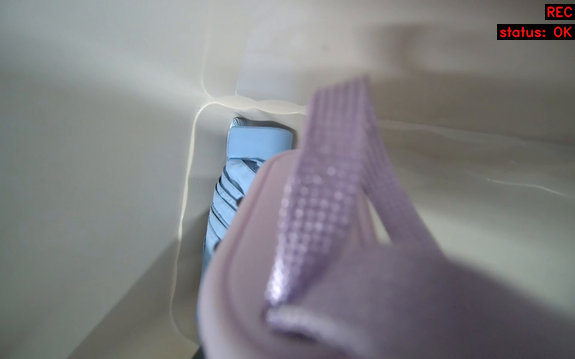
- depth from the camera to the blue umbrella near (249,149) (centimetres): 14.6
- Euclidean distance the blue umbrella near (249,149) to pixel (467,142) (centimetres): 13.1
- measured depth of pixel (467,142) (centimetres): 11.2
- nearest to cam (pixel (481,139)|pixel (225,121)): pixel (481,139)
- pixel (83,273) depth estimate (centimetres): 11.3
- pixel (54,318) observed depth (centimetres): 10.6
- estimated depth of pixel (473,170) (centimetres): 11.3
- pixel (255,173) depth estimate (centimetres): 14.2
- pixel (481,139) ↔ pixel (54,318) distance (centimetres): 24.5
